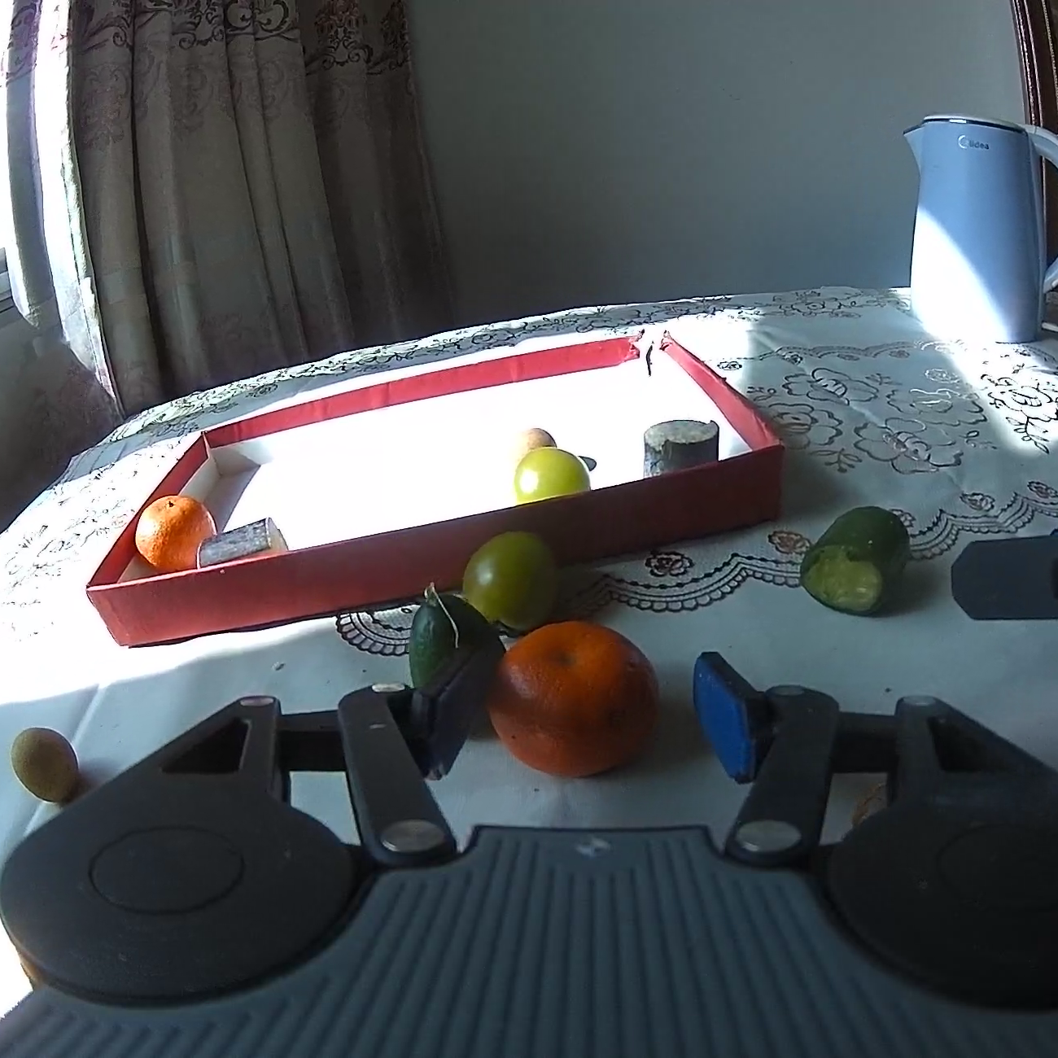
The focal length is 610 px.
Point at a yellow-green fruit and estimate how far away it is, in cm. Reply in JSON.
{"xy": [552, 476], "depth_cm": 25.0}
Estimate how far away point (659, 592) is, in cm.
22.1
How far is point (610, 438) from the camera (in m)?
0.338
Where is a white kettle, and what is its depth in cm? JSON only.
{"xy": [990, 228], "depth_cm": 43.9}
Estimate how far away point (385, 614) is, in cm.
22.6
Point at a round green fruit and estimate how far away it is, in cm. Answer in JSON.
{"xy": [510, 579], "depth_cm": 19.8}
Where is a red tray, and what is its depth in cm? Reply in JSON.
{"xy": [445, 562], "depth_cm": 22.5}
